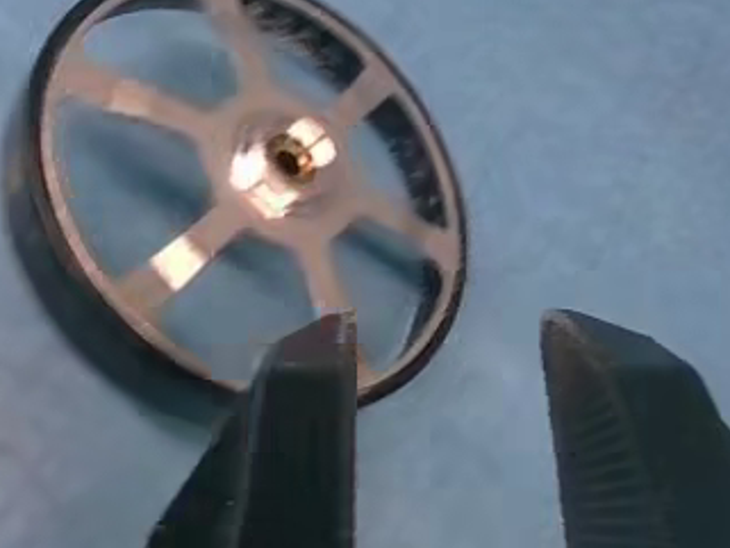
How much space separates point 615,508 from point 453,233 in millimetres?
116

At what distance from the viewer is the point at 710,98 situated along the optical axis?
27.0 centimetres

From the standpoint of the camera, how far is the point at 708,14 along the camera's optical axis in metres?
0.285

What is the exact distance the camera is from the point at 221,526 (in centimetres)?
6.9

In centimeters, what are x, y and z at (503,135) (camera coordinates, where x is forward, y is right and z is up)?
(22.3, 3.4, 3.5)

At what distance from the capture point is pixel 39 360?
6.07 inches

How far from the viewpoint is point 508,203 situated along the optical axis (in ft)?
0.700

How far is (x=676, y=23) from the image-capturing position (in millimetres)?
276

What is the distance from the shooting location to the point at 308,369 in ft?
0.268

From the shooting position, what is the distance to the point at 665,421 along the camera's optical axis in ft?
0.246

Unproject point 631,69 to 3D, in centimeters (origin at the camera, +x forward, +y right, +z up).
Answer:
(25.9, 7.7, 5.9)

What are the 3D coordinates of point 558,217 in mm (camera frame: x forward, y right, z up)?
(221, 47, 14)

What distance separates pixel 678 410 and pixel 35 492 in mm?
112

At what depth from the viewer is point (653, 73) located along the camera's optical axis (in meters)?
0.262

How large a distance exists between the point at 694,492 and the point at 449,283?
11.6cm
